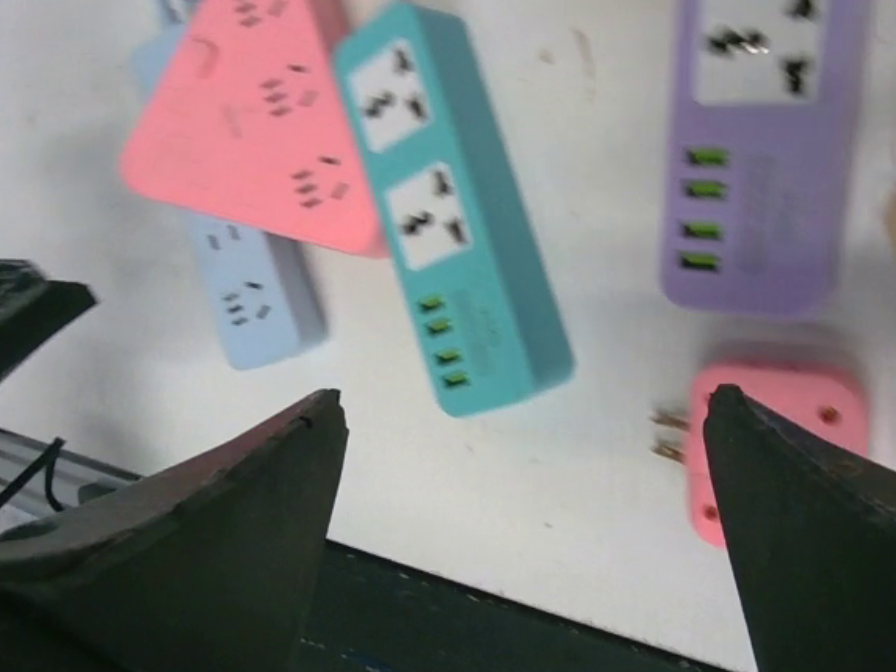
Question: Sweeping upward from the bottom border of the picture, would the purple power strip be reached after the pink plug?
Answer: yes

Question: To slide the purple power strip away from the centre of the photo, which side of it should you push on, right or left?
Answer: left

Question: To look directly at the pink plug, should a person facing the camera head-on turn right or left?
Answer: left

